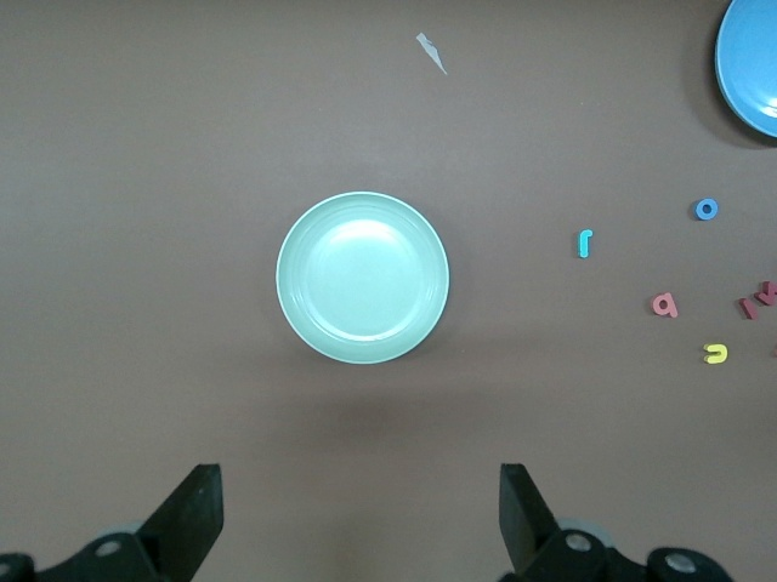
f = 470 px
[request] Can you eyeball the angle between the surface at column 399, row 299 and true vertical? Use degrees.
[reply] 88
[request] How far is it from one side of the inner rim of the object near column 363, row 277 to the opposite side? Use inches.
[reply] 7
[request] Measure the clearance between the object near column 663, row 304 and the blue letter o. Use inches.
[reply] 4
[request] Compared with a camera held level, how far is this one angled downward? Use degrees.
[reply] 84
